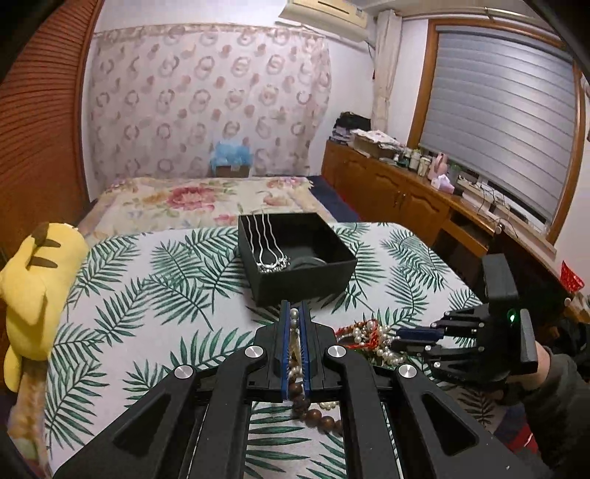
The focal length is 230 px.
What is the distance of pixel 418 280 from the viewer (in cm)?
35.6

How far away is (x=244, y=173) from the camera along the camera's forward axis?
186.2 cm

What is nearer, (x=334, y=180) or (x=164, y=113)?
(x=164, y=113)

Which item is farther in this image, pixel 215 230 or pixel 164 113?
pixel 164 113

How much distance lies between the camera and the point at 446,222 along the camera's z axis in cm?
116.0

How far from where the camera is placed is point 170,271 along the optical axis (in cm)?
28.1

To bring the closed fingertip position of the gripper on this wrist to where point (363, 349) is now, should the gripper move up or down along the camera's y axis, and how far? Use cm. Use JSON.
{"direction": "down", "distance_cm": 7.4}

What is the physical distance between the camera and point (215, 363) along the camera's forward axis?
0.194 meters

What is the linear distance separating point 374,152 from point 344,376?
191.3 centimetres

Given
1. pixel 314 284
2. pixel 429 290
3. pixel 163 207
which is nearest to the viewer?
pixel 314 284

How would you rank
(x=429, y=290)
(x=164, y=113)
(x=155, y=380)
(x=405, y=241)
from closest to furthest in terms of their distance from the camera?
(x=155, y=380)
(x=429, y=290)
(x=405, y=241)
(x=164, y=113)

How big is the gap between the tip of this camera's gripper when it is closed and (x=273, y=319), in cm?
13.4

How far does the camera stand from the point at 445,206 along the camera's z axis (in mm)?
1153

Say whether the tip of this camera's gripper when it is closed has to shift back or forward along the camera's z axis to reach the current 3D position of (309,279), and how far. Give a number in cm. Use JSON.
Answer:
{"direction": "forward", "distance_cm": 13.2}

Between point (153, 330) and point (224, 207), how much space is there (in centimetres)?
94.2

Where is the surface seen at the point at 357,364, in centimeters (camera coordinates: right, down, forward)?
(2.2, 4.0, 7.0)

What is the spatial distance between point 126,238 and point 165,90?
6.103 feet

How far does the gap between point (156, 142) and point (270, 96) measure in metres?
1.111

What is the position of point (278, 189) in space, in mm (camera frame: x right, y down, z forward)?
(-101, -369, 1342)

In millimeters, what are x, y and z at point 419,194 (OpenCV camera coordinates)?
(831, -378, 1325)

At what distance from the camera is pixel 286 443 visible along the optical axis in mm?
141

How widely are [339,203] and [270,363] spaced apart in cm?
128.8

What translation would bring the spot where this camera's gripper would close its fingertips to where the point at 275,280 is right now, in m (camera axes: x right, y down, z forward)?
(-0.020, -0.003, 0.112)

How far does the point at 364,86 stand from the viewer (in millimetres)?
1912

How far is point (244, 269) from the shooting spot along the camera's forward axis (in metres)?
0.313

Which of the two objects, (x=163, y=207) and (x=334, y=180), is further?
(x=334, y=180)

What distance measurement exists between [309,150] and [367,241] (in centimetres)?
207.0
